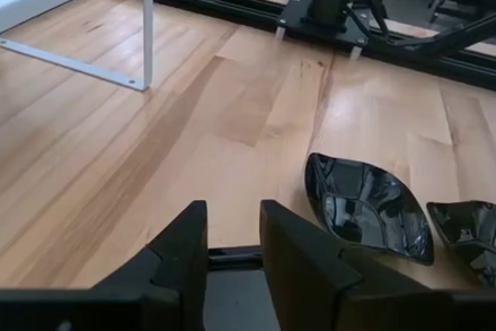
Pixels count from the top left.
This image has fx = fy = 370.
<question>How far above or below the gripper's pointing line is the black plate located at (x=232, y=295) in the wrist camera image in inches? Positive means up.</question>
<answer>-3.7</answer>
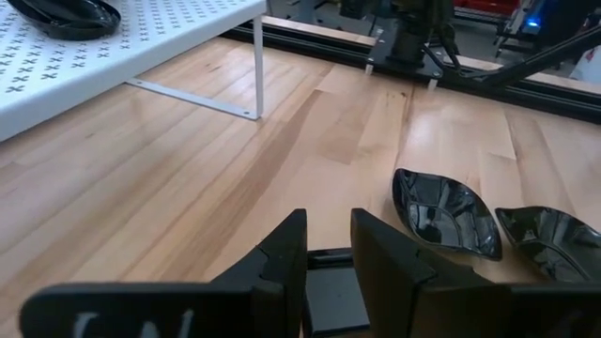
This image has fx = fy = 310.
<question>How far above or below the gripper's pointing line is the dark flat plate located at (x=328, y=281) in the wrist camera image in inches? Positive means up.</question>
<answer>-3.7</answer>
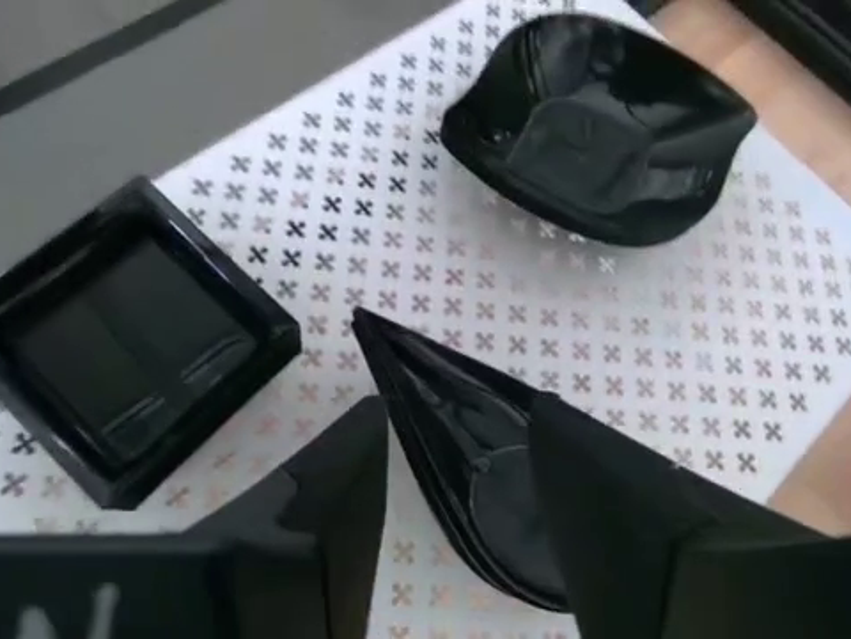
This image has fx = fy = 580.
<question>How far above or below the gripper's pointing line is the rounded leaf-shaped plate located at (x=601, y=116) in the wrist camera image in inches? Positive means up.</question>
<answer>2.2</answer>
